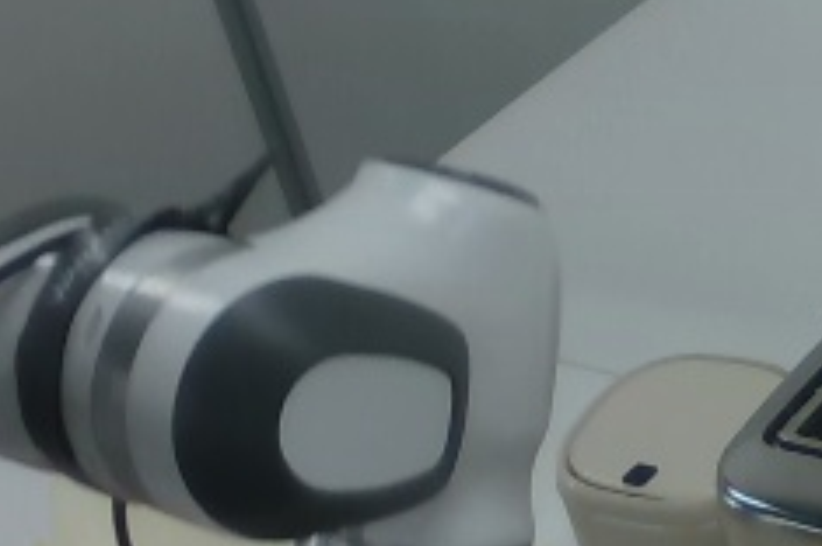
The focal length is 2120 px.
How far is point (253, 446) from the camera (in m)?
0.668
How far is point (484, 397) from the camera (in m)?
0.745
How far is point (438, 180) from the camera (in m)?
0.738
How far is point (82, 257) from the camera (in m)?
0.724
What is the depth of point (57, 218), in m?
0.755
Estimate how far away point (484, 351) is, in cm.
74.1
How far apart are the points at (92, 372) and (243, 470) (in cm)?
6.5
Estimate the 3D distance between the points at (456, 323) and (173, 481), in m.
0.114
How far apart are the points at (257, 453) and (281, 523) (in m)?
0.032
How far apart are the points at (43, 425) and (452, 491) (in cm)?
14.1
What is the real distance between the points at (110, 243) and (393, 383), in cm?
11.6
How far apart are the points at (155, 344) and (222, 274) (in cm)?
3.1
